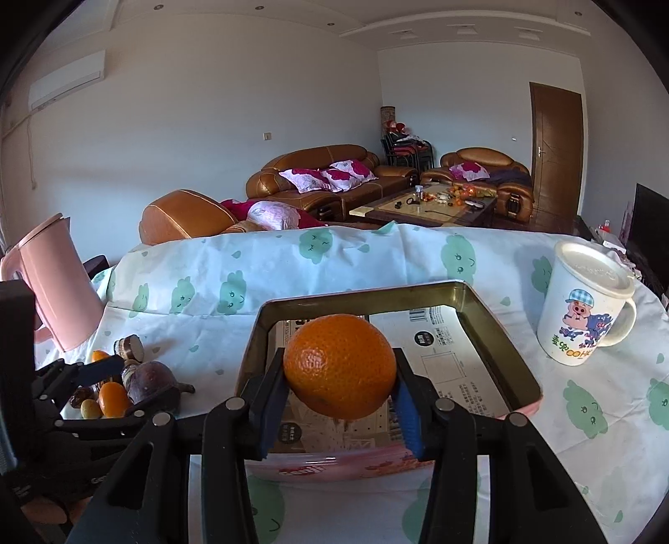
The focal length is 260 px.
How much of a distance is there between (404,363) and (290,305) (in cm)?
16.0

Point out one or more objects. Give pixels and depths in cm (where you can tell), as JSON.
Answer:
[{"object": "pink kettle", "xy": [59, 285]}, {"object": "open pink tin box", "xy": [494, 347], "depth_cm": 18.5}, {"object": "white lidded mug", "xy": [586, 310]}]

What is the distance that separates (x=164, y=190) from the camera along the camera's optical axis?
1.826 metres

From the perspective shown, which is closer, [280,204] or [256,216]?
[256,216]

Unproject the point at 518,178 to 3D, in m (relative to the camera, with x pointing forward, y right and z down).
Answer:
(2.504, 2.364, -1.436)

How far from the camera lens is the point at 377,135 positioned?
149.26 inches

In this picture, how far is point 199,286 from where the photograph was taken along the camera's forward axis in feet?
1.091

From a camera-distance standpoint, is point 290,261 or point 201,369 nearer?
point 201,369

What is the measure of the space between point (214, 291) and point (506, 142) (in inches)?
170.24

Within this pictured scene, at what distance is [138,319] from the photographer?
30.1cm

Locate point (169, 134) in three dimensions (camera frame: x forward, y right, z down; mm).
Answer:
(1657, -1530, -1398)

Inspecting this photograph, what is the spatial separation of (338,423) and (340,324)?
0.113m

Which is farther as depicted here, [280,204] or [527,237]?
[280,204]

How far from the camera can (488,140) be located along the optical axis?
2.973m

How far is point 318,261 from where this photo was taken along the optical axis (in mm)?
302

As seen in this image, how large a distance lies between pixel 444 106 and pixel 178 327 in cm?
452.1

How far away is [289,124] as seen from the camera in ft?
8.511

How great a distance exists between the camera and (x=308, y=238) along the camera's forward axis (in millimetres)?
324
